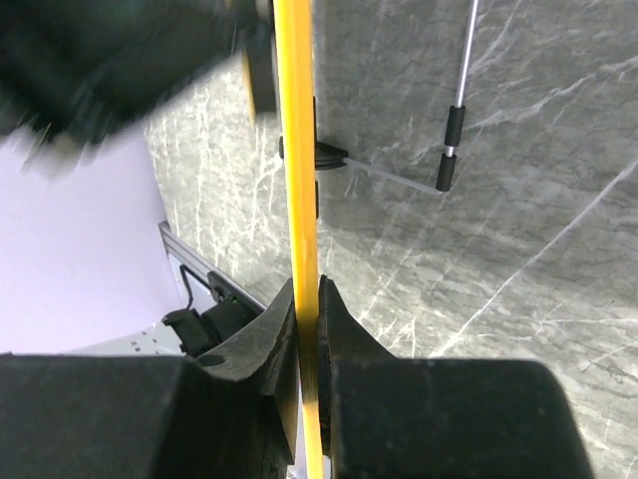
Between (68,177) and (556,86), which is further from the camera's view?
(68,177)

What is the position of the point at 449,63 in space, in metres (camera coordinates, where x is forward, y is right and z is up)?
(0.253, 0.079, 0.113)

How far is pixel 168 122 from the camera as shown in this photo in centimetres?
59.5

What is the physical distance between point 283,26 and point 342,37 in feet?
0.864

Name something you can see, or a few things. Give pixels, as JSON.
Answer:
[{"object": "thin wire leg", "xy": [454, 140]}]

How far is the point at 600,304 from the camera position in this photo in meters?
0.246

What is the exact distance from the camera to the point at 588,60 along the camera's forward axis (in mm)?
201

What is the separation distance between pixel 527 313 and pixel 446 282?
6.7 centimetres

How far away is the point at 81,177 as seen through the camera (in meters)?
0.688

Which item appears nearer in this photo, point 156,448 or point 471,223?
point 156,448

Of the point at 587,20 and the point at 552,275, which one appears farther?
the point at 552,275

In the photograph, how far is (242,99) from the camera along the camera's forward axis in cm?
43.2

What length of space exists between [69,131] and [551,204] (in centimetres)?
26.1

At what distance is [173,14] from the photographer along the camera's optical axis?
0.498ft

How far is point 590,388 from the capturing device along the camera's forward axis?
0.275 meters

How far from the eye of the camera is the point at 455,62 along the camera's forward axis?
0.250 metres

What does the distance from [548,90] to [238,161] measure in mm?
364

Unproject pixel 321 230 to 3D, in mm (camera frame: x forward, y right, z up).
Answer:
(427, -6, 8)
